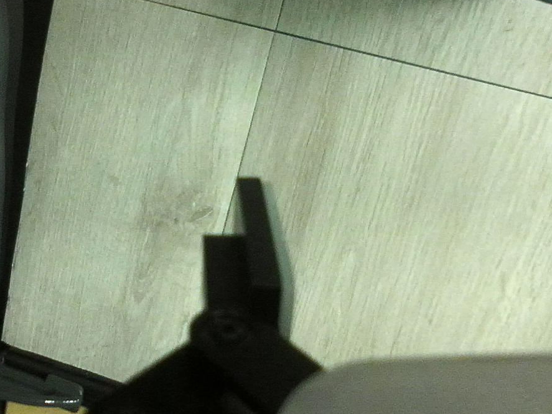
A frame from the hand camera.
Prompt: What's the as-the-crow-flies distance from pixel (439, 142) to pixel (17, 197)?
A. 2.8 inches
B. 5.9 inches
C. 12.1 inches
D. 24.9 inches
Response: C.

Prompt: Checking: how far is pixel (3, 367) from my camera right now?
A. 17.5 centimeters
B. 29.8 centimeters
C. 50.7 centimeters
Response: C.

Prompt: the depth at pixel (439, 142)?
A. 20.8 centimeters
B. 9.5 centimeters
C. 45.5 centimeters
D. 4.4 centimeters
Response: C.

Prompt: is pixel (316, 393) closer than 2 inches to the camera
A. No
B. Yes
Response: A.

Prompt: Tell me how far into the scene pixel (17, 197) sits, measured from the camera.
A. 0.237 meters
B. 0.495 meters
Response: B.

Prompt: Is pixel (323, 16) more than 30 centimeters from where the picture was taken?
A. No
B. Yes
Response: B.

